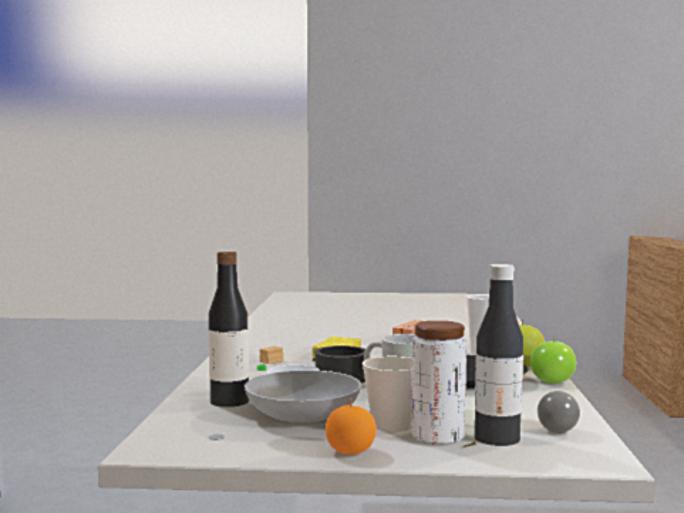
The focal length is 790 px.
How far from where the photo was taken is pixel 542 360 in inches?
51.07

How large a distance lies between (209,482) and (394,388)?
0.273 metres

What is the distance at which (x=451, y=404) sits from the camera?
1008 mm

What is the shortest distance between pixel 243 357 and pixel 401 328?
0.435 m

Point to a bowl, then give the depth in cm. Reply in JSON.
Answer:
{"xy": [302, 390], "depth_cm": 121.0}

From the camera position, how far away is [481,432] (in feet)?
3.368

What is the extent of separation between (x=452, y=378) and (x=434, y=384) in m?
0.025

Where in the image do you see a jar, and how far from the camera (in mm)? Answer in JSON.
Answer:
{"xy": [438, 382], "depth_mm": 1003}

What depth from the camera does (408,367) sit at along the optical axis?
1.124m

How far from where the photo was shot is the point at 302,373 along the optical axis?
4.004 feet

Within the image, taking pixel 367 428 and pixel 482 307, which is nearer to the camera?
pixel 367 428

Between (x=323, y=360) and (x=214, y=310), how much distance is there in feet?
0.748

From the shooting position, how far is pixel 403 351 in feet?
4.067

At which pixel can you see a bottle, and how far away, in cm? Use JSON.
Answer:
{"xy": [499, 365], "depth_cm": 100.5}

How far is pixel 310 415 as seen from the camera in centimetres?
107.2

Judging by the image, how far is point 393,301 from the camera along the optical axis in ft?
7.063

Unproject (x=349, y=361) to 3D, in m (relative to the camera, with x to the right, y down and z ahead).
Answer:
(0.011, 0.174, 1.303)

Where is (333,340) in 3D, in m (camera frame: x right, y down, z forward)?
(-0.017, 0.162, 1.519)
